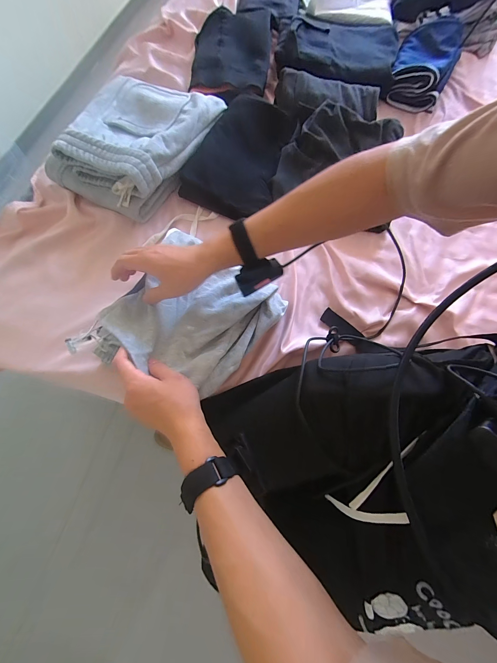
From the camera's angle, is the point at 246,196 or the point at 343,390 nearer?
the point at 343,390

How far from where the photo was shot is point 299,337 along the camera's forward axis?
0.476 metres

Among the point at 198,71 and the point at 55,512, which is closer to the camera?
the point at 198,71

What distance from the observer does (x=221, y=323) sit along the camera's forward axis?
0.403 meters

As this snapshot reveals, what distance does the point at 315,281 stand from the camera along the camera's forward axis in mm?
528

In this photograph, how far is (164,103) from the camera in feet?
1.866

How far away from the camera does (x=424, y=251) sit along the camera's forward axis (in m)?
0.553

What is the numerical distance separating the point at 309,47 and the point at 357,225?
27.03 inches

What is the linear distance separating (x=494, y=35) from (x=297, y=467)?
1342 mm

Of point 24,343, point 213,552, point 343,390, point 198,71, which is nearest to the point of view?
point 213,552

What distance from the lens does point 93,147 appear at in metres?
0.494

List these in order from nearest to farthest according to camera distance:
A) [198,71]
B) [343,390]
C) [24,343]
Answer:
[343,390], [24,343], [198,71]

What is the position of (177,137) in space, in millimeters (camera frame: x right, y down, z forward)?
(-141, -385, 519)

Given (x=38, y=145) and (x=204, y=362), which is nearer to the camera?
(x=204, y=362)

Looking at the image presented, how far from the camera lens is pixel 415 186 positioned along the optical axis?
0.834ft

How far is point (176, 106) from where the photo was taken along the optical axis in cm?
56.4

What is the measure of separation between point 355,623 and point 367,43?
1237 mm

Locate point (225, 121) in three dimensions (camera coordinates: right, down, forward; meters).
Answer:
(-0.052, -0.464, 0.577)

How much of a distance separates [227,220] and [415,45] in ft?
2.505

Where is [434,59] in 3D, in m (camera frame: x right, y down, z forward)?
(0.491, -0.718, 0.687)

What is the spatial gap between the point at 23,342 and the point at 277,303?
1.481 ft

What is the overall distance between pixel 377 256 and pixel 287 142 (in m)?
0.325

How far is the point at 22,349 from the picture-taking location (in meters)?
0.453
